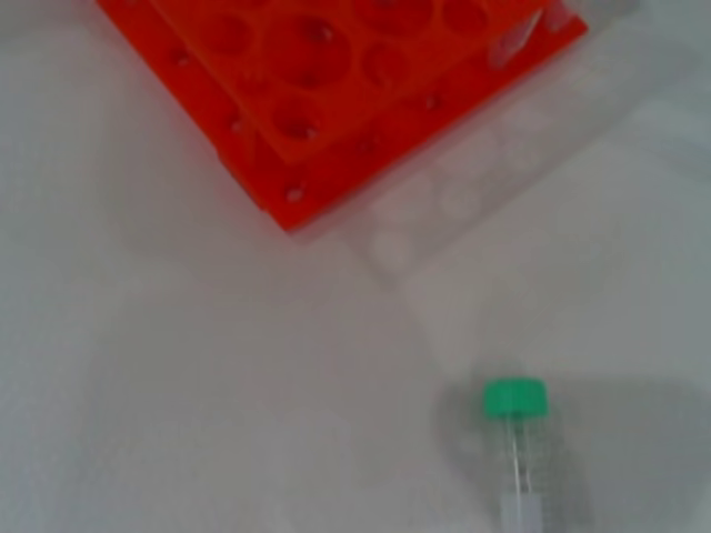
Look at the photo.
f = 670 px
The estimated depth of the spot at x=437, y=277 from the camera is 23.7 centimeters.
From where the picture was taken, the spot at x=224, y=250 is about 22.9 centimeters away.
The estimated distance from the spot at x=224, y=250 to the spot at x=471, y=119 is 10.9 centimeters.
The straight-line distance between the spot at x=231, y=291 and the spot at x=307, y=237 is 3.3 centimeters.
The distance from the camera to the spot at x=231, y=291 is 22.4 centimeters.
